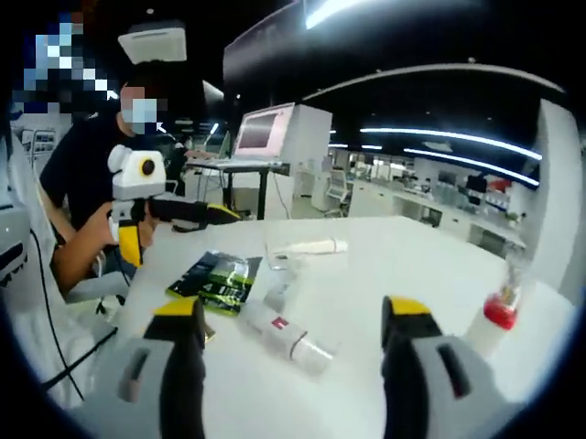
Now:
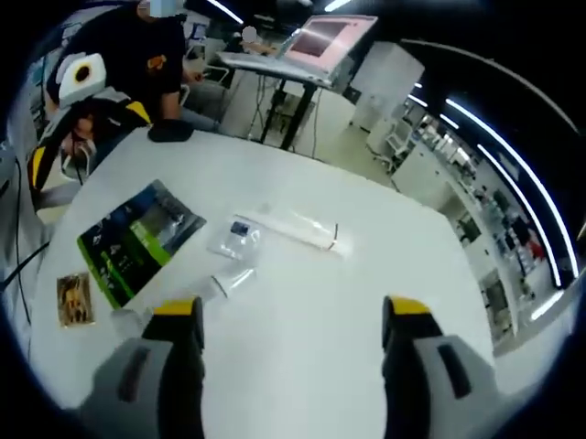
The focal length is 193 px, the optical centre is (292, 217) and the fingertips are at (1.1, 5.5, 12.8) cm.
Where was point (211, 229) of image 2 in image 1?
[266, 260]
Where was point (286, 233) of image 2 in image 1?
[307, 251]
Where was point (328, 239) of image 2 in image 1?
[332, 246]
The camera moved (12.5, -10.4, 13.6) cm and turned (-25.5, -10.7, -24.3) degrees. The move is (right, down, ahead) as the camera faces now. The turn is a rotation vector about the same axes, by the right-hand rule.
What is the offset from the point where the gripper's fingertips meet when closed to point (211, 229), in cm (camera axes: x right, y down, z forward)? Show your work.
Match in image 1: (266, 260)
Lens distortion: small
Without the rotation = (266, 260) rotated by (25.5, 10.7, 24.3) degrees = (305, 168)
Parallax in x = 305 - 211 = 94 px
Pixels from centre = 305 - 292 = 13 px
Depth = (focal length * move right - pixels from centre * move ahead) / parallax = (193 * 12.5 - 13 * 13.6) / 94 = (2412.5 - 176.8) / 94 = 2235.7 / 94 = 23.8 cm
Right of the camera ~ -10.7 cm
Down from the camera ~ 1.5 cm
Offset = (right, down, depth) - fingertips = (-10.7, 1.5, 23.8) - (1.1, 5.5, 12.8) = (-11.8, -4.0, 11.0) cm
Between the fingers? no
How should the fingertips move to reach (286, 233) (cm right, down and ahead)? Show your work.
Match in image 1: (307, 251)
Lens distortion: small
Without the rotation = (307, 251) rotated by (25.5, 10.7, 24.3) degrees = (347, 177)
Parallax in x = 347 - 286 = 61 px
Pixels from centre = 347 - 292 = 55 px
Depth = (focal length * move right - pixels from centre * move ahead) / parallax = (193 * 12.5 - 55 * 13.6) / 61 = (2412.5 - 748) / 61 = 1664.5 / 61 = 27.3 cm
Right of the camera = (x - centre x) * depth / focal length = (286 - 292) * 27.3 / 193 = -0.8 cm
Down from the camera = (y - centre y) * depth / focal length = (233 - 217) * 27.3 / 193 = 2.3 cm
Offset = (right, down, depth) - fingertips = (-0.8, 2.3, 27.3) - (1.1, 5.5, 12.8) = (-1.9, -3.2, 14.5) cm
Between the fingers? no
